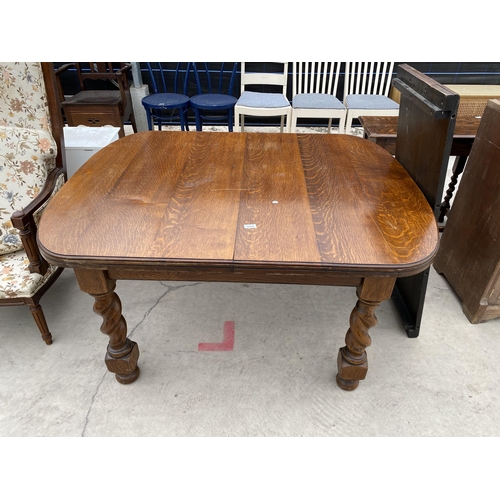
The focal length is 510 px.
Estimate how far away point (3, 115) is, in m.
2.417
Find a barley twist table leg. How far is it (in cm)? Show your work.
Pixel: (360, 332)
Opposite edges: (344, 389), (377, 279)
Size in the image = sqrt((377 - 344)^2 + (389 - 279)^2) = 115 px
Actual size: about 45.7 cm
Distance from the camera = focal length * actual size / size in the image = 510 * 45.7 / 115 = 202.7 cm
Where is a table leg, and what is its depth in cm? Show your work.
Pixel: (111, 324)
Opposite edges: (92, 270), (131, 382)
Size in the image = sqrt((131 - 92)^2 + (382 - 270)^2) = 119 px
Actual size: about 48.5 cm
Distance from the camera = focal length * actual size / size in the image = 510 * 48.5 / 119 = 207.9 cm
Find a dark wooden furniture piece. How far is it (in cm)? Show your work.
Pixel: (240, 224)
Opposite edges: (42, 221), (435, 224)
Size in the image = sqrt((435 - 42)^2 + (224 - 221)^2) = 393 px
Actual size: about 151.4 cm
Distance from the camera = focal length * actual size / size in the image = 510 * 151.4 / 393 = 196.5 cm
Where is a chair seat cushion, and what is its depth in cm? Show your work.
Pixel: (262, 100)
Opposite edges: (238, 99), (289, 103)
Size in the image = sqrt((289 - 238)^2 + (103 - 99)^2) = 51 px
Actual size: about 39.2 cm
Distance from the camera = focal length * actual size / size in the image = 510 * 39.2 / 51 = 392.0 cm
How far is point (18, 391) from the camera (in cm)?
224.0
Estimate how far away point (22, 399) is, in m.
2.208
